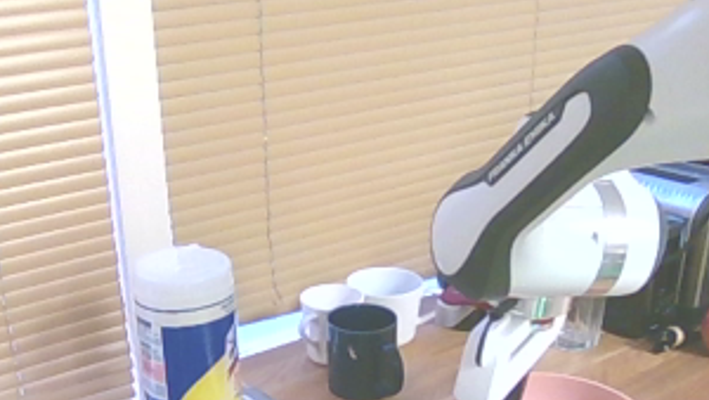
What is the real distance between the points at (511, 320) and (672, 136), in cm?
30.3
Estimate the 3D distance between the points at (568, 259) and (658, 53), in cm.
19.1
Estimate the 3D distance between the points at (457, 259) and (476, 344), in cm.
13.0
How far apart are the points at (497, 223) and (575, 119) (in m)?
0.10
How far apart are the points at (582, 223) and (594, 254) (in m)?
0.03
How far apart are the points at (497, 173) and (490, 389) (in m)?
0.23
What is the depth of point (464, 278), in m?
0.71
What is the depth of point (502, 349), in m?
0.80
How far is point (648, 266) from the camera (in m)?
0.71
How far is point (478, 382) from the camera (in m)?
0.82
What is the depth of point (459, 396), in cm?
83.3
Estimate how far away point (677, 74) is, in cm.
53.6
